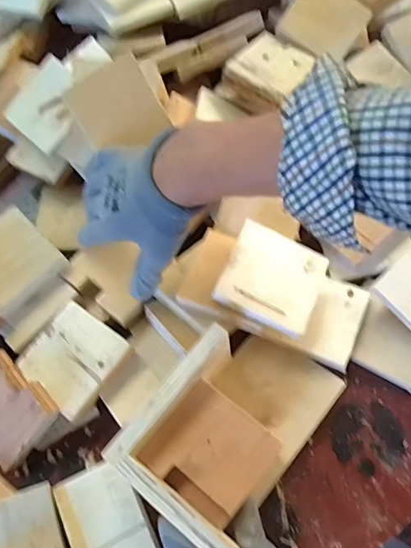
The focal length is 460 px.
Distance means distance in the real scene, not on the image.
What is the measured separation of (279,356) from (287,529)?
15.7 cm

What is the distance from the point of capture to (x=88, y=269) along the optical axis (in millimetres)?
490

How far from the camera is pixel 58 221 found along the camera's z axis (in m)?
0.550

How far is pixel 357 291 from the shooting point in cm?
47.6

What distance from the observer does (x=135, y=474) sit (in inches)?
13.52

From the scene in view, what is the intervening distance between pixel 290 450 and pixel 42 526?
0.757 ft

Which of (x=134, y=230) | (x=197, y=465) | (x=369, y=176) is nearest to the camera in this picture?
(x=369, y=176)

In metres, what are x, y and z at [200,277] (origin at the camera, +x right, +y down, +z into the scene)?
(-0.004, 0.004, 0.459)

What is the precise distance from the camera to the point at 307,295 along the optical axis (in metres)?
0.441

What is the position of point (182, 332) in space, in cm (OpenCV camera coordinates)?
(-2.2, 5.8, 45.0)

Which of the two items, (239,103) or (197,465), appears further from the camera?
(239,103)

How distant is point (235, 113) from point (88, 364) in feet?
1.122

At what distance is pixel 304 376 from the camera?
44.3 cm

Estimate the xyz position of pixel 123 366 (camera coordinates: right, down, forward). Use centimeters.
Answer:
(-8.3, 9.4, 46.0)

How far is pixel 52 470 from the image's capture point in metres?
0.435

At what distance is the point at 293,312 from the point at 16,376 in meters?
0.272

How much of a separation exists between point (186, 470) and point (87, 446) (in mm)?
131

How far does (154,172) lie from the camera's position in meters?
0.370

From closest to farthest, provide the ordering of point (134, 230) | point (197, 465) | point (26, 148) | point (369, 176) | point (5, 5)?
1. point (369, 176)
2. point (197, 465)
3. point (134, 230)
4. point (26, 148)
5. point (5, 5)

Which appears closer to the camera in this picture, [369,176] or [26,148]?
[369,176]

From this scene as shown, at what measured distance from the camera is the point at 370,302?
47.6 cm

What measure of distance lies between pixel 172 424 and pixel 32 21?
56.8 centimetres

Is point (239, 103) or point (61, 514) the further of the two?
point (239, 103)
